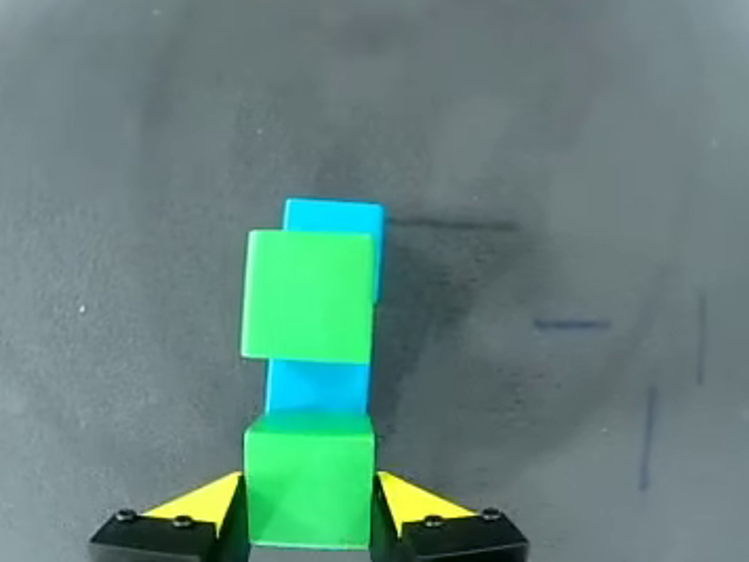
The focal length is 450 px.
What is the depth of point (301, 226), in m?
0.13
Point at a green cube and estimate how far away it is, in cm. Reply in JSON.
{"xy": [308, 281], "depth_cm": 10.1}
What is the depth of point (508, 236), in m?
0.16
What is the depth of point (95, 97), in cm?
17.1
